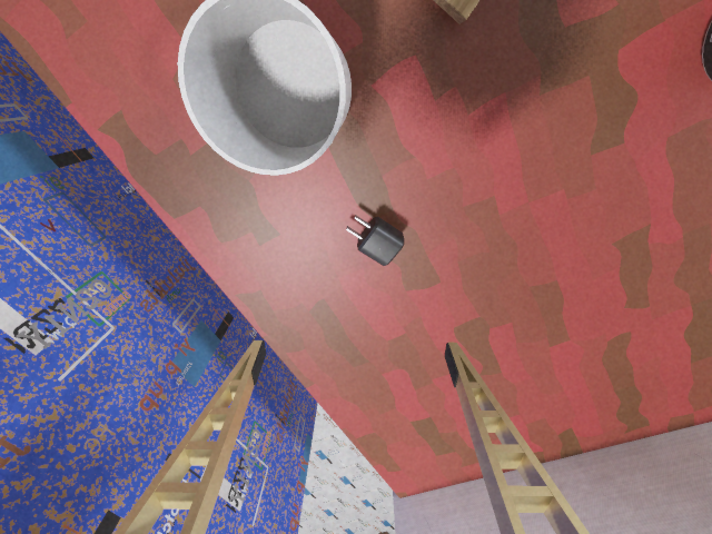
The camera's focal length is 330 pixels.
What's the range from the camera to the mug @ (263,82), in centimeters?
24.7 cm or so.
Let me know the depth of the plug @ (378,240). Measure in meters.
Approximately 0.280 m.
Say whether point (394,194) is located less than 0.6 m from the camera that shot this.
Yes.
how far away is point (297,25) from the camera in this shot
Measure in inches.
Around 9.0 in.
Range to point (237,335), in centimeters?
It's about 65.4 cm away.
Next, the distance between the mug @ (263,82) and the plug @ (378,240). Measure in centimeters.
It comes to 14.9 cm.
